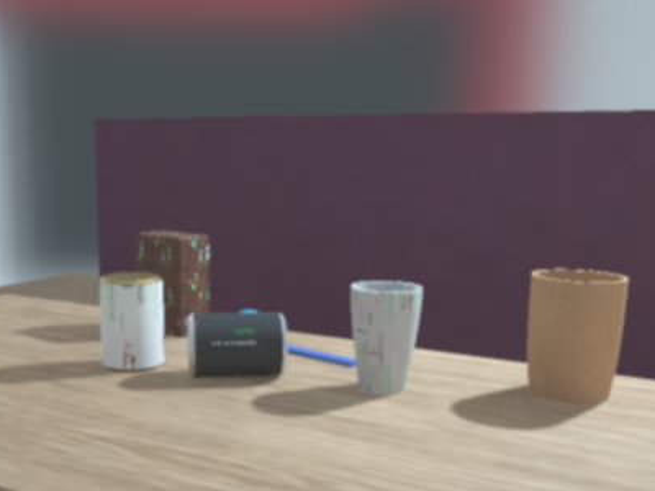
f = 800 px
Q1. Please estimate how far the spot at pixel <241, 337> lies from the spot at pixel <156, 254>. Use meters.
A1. Around 0.293 metres

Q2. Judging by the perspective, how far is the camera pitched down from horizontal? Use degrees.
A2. Around 6 deg

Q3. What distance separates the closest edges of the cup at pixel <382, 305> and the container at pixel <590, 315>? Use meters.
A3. Around 0.118 metres

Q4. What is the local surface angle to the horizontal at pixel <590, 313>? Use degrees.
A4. Around 89 deg

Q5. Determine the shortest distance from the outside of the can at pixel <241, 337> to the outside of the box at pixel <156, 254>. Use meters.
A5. Around 0.162 metres

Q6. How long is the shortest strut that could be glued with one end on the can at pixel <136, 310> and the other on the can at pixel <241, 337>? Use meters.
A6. Around 0.034 metres

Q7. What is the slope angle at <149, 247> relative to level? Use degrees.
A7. Around 90 deg

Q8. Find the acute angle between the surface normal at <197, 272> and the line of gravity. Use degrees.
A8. Around 90 deg

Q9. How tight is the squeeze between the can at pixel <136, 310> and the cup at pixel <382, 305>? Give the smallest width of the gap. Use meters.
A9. Around 0.230 metres

